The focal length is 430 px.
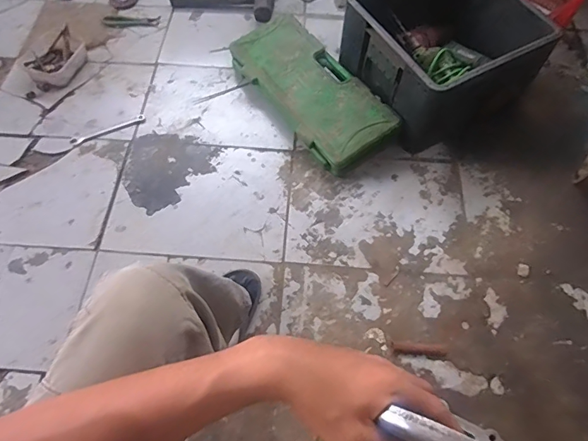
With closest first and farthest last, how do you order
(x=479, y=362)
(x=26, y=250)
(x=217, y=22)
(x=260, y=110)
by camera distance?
(x=479, y=362) < (x=26, y=250) < (x=260, y=110) < (x=217, y=22)

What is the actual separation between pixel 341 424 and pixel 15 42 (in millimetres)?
1508

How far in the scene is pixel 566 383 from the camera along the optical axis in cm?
83.8

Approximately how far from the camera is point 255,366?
0.997ft

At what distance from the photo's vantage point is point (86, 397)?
0.305 m

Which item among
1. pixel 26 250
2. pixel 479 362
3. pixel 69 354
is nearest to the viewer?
pixel 69 354

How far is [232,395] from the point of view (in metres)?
0.298

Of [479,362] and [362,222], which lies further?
[362,222]

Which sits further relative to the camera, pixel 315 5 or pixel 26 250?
pixel 315 5

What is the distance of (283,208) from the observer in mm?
996

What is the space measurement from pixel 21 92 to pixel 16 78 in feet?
0.164

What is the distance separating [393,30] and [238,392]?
104.3 centimetres

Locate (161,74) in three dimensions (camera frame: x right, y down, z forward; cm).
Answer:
(-36.8, -40.6, 119.4)

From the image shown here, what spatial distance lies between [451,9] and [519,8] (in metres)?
0.155

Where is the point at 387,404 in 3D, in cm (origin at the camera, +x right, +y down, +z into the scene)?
(6.6, 12.9, 30.4)

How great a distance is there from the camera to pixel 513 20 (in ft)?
3.416

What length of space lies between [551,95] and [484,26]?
0.906 ft

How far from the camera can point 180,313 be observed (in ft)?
1.266

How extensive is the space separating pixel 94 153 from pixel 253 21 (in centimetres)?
61.7

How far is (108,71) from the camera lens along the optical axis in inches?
47.35

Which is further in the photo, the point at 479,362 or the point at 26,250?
the point at 26,250

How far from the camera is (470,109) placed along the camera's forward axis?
3.210 feet

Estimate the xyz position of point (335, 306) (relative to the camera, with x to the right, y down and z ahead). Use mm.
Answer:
(86, 177, 888)
